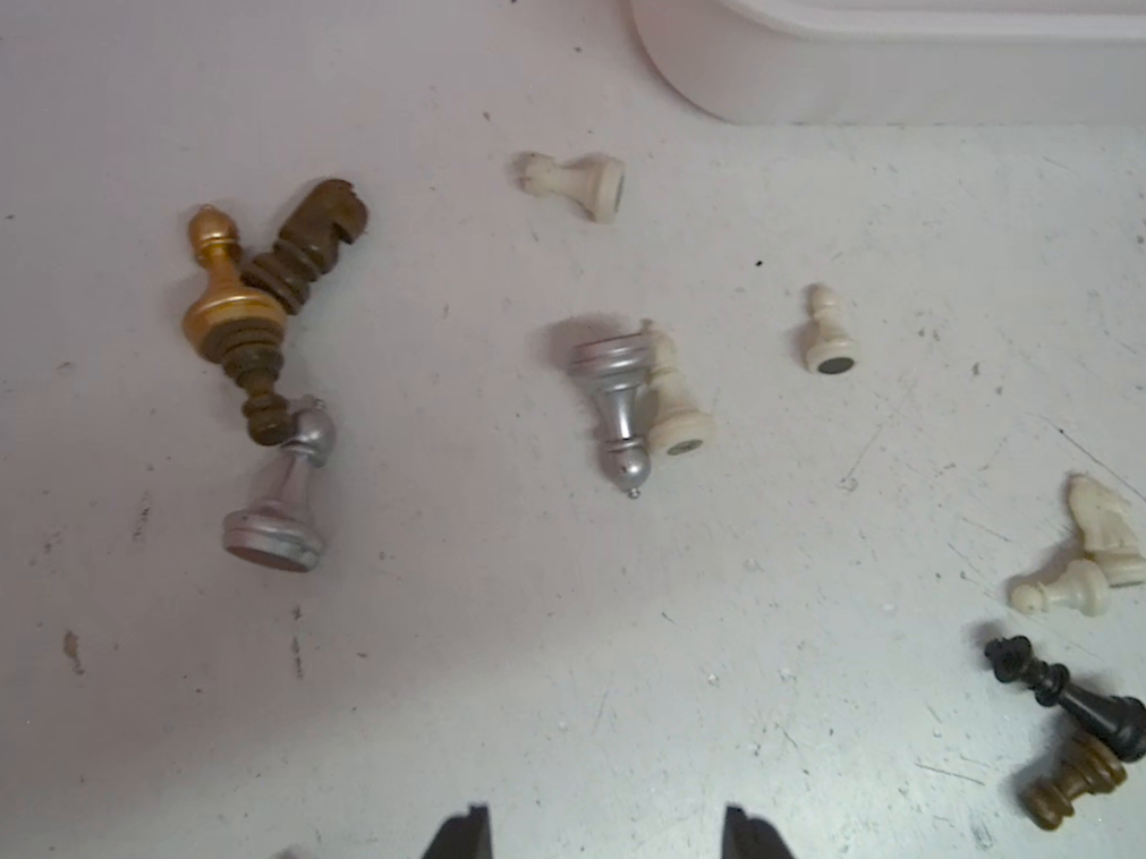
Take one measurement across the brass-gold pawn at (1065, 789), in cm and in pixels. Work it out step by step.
True size ≈ 2.8 cm
Endpoints: (1034, 821), (1107, 748)
Apparent size = √((1107 - 1034)² + (821 - 748)²) = 103 px
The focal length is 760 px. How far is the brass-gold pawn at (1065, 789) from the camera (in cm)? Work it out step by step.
Depth = focal length × true size / apparent size = 760 × 2.8 / 103 = 20.7 cm
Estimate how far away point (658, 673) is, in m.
0.213
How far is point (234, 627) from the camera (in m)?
0.202
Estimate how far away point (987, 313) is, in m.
0.242
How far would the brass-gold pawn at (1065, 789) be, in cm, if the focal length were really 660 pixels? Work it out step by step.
Depth = focal length × true size / apparent size = 660 × 2.8 / 103 = 17.9 cm
